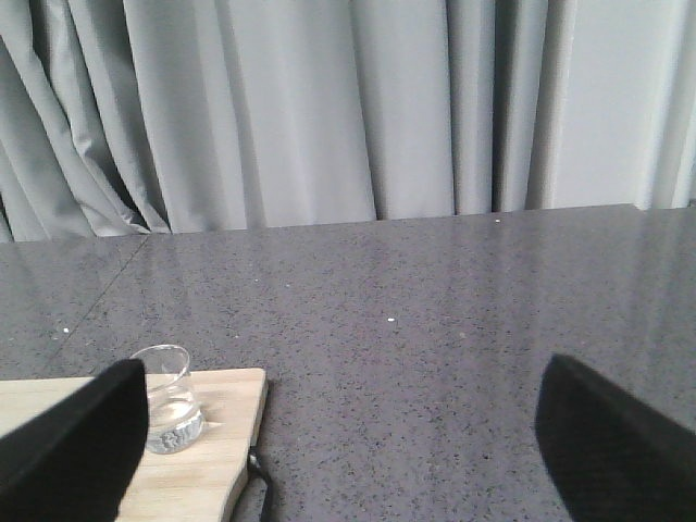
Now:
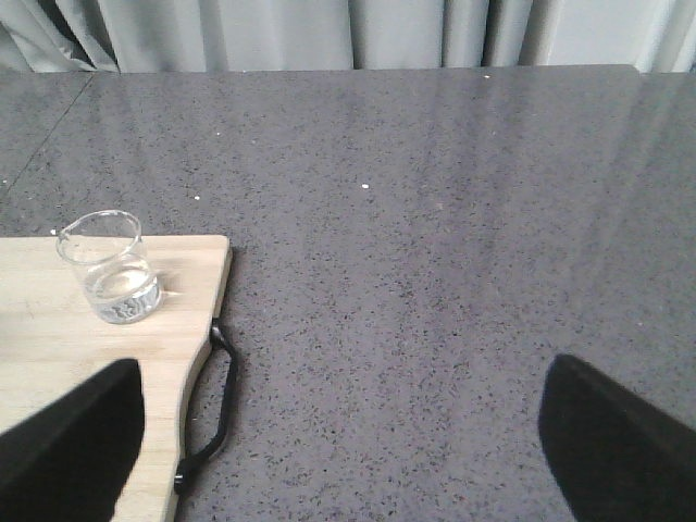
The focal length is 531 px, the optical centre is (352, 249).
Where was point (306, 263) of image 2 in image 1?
[337, 392]
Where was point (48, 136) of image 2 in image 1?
[106, 289]
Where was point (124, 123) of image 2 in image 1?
[174, 275]
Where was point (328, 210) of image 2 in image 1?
[357, 342]
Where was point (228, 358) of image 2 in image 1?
[265, 486]
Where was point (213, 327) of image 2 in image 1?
[250, 455]
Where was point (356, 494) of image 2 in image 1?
out of view
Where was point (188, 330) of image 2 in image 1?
[227, 457]
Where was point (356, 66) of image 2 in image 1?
[378, 218]
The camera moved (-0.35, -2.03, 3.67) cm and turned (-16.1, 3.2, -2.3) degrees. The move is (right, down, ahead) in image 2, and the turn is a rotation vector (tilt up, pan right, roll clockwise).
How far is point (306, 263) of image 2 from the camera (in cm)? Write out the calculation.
Same point in image 1: (337, 392)
Lens distortion: small
Without the rotation = (337, 392) rotated by (16.1, -3.2, 2.3) degrees = (305, 238)
Parallax in y = 238 - 263 = -25 px
Pixels from centre = 238 - 249 = -11 px
Depth = (focal length · move down - pixels from centre · move ahead) / parallax = (531 · (-2.03) - (-11) · 3.67) / (-25) = (-1077.93 - (-40.37)) / (-25) = -1037.56 / (-25) = 41.5 cm
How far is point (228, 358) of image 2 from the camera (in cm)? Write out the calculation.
Same point in image 1: (265, 486)
Lens distortion: small
Without the rotation = (265, 486) rotated by (16.1, -3.2, 2.3) degrees = (236, 321)
Parallax in y = 321 - 358 = -37 px
Pixels from centre = 321 - 249 = 72 px
Depth = (focal length · move down - pixels from centre · move ahead) / parallax = (531 · (-2.03) - 72 · 3.67) / (-37) = (-1077.93 - 264.24) / (-37) = -1342.17 / (-37) = 36.3 cm
